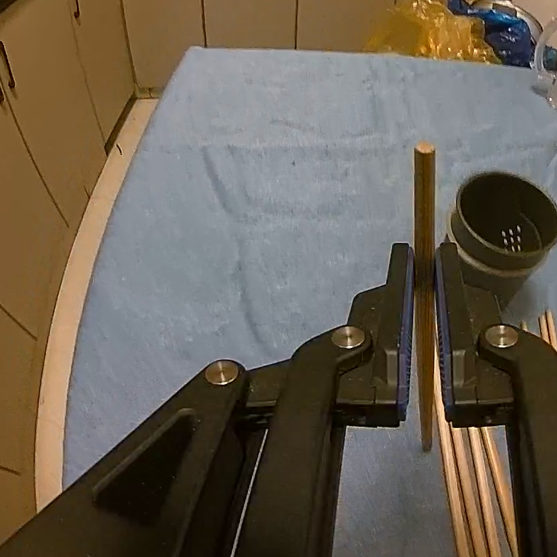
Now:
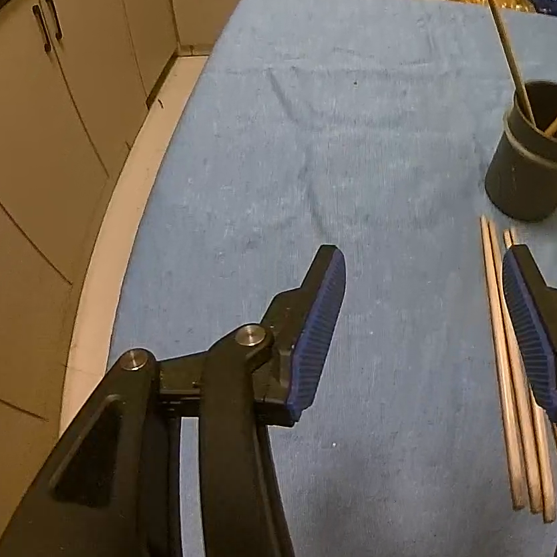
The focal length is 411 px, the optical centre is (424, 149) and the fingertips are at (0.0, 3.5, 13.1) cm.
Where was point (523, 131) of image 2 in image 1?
[467, 240]
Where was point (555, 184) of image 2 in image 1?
[505, 286]
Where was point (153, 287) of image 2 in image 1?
[96, 392]
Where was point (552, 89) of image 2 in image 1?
[500, 182]
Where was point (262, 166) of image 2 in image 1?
[195, 264]
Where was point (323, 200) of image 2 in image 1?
[258, 305]
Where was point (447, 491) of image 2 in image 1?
out of view
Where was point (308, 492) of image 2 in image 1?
out of view
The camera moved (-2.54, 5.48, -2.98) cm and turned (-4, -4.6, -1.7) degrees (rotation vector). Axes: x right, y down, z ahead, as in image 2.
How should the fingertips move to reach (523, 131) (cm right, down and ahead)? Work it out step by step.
Same point in image 1: (467, 240)
Lens distortion: small
Without the rotation = (467, 240) rotated by (4, 4.6, 1.7) degrees = (498, 213)
Shift in y = 213 - 131 = 82 px
Pixels from centre = 213 - 149 = 64 px
Depth = (focal length * move down - pixels from centre * move ahead) / shift = (411 * 5.48 - 64 * (-2.98)) / 82 = (2252.28 - (-190.72)) / 82 = 2443 / 82 = 29.8 cm
Right of the camera = (x - centre x) * depth / focal length = (523 - 424) * 29.8 / 411 = 7.2 cm
Down from the camera = (y - centre y) * depth / focal length = (131 - 149) * 29.8 / 411 = -1.3 cm
From the fingertips = (right, down, depth) - fingertips = (7.2, -1.3, 29.8) - (0.0, 3.5, 13.1) = (7.2, -4.8, 16.7) cm
Would closing now pinch that exact spot? no
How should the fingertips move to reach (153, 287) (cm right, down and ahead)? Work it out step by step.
Same point in image 1: (96, 392)
Lens distortion: too large to triangulate
Depth by eye: about 24.1 cm
Right of the camera: about -19.9 cm
Down from the camera: about 10.2 cm
From the fingertips = (right, down, depth) - fingertips = (-19.9, 10.2, 24.1) - (0.0, 3.5, 13.1) = (-19.9, 6.7, 11.0) cm
Would closing now pinch that exact spot? no
